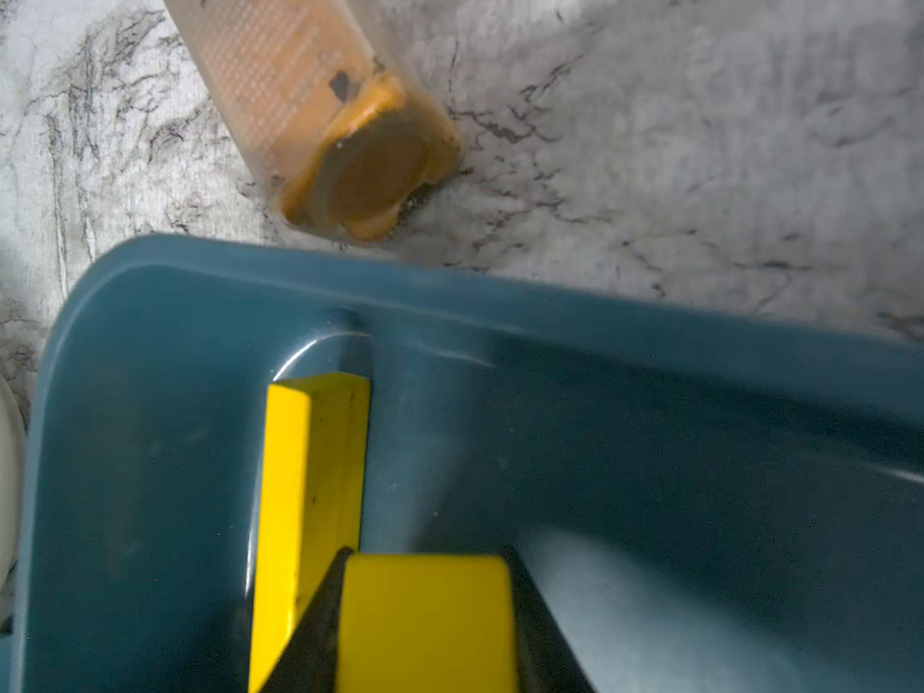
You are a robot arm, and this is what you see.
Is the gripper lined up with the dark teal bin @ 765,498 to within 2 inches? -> No
